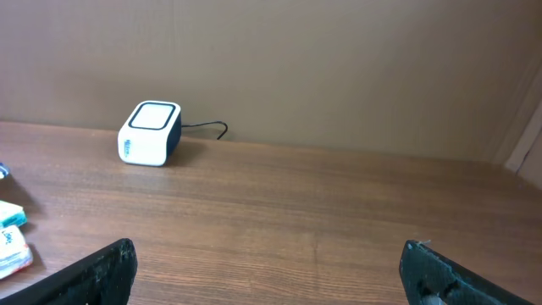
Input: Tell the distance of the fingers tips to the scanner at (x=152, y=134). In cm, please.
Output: 44.8
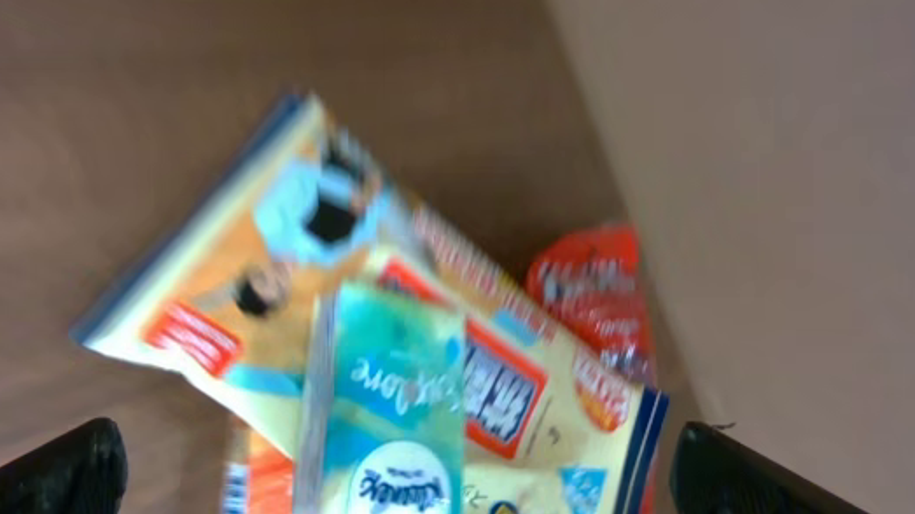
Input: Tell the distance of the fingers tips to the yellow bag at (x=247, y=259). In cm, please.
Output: 13.2
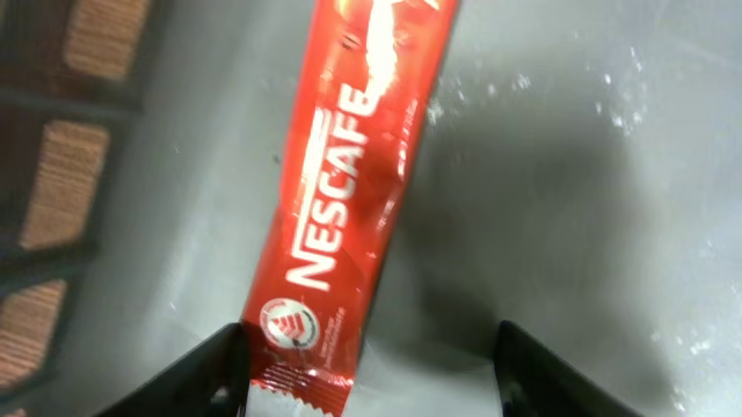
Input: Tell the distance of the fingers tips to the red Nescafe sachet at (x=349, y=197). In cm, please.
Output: 3.8
